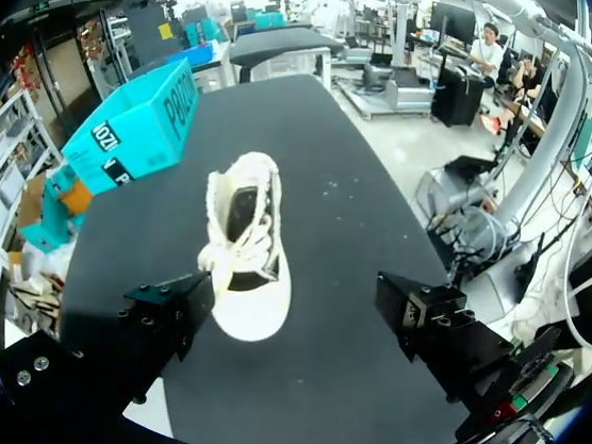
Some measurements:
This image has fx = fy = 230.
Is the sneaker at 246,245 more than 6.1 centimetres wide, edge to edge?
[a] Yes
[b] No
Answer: [a] Yes
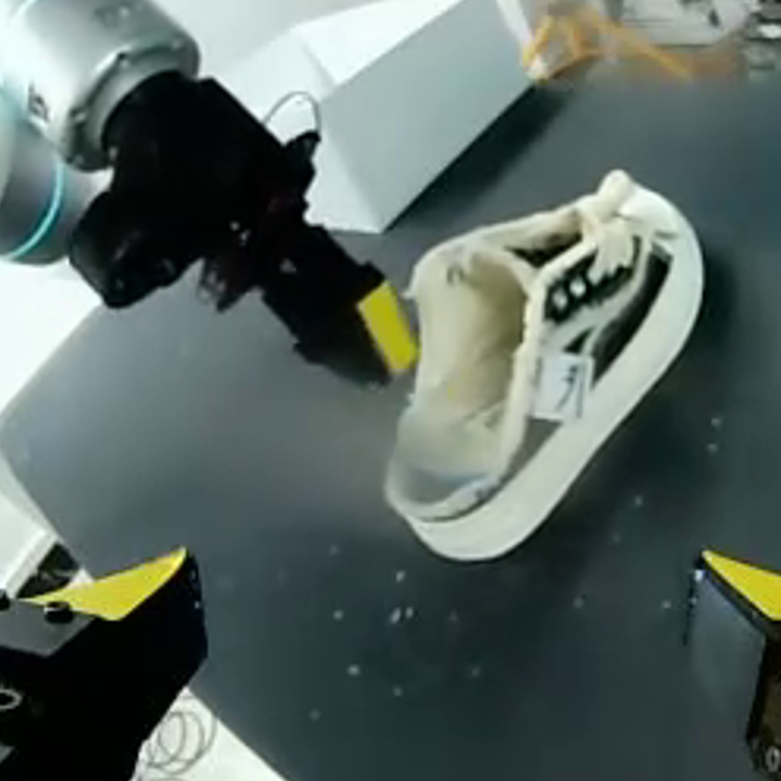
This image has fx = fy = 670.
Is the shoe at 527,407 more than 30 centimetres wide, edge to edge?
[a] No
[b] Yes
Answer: [a] No
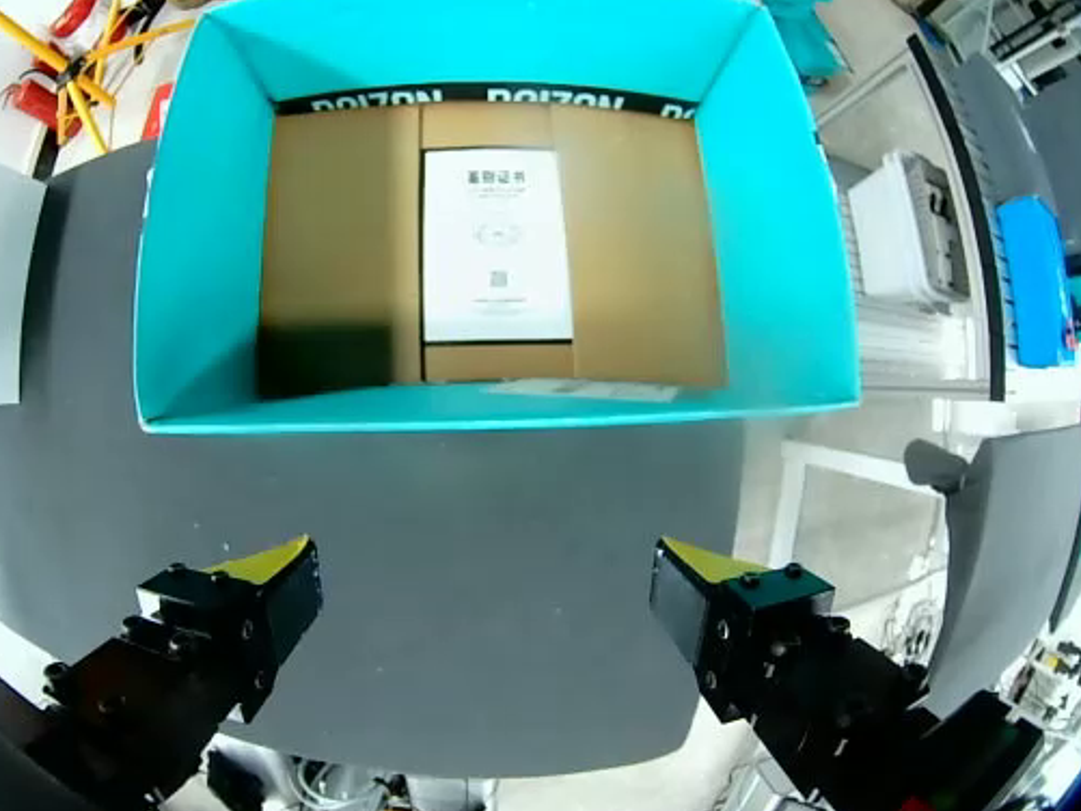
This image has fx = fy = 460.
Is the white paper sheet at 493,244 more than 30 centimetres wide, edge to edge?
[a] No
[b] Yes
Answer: [a] No
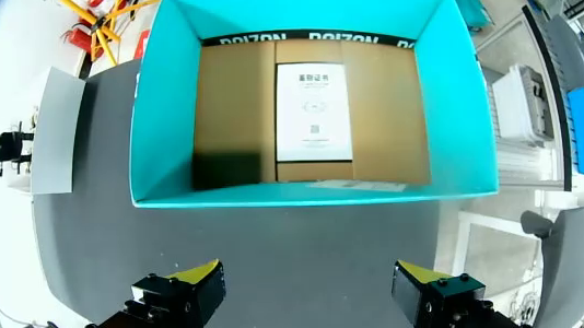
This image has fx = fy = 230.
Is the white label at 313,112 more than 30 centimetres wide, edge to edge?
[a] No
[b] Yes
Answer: [a] No
